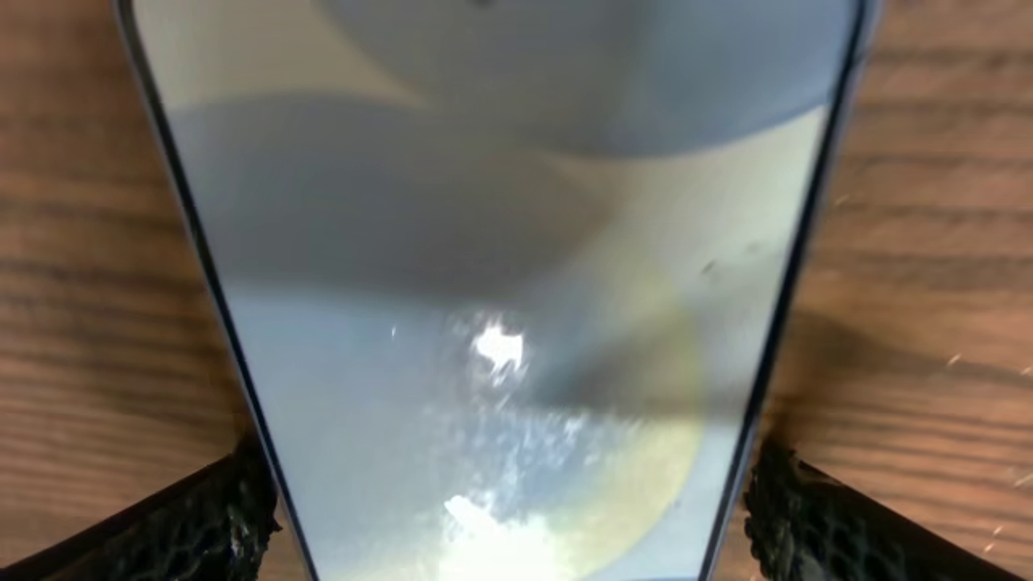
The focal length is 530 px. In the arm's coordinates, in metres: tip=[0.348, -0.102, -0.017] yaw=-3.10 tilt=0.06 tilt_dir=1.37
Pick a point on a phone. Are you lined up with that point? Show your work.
Phone: pixel (501, 179)
Spot straight below the gripper: (512, 476)
Error right in the image: about -0.002 m
Error up in the image: about 0.056 m
Image right, in the arm's axes = (cos(yaw), sin(yaw)) = (cos(-3.10), sin(-3.10)) = (-0.999, -0.042)
Image up, in the arm's axes = (-sin(yaw), cos(yaw)) = (0.042, -0.999)
Move = error right * image right + error up * image up = -0.002 * (-0.999, -0.042) + 0.056 * (0.042, -0.999) = (0.004, -0.056) m
Target = tip + move = (0.348, -0.102) + (0.004, -0.056) = (0.352, -0.158) m
Distance to move = sqrt(0.004^2 + (-0.056)^2) = 0.056 m
Lined up (within 0.02 m)? 0.056 >= 0.02, so no
